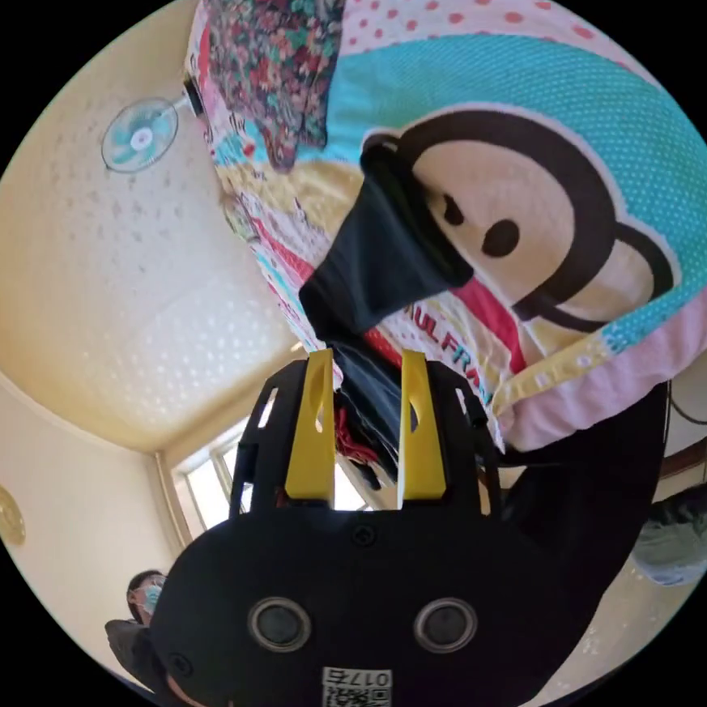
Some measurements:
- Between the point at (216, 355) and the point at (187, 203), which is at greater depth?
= point at (216, 355)
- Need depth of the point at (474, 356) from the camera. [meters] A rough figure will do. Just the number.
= 0.2
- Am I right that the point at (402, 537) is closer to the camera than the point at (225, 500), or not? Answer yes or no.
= Yes
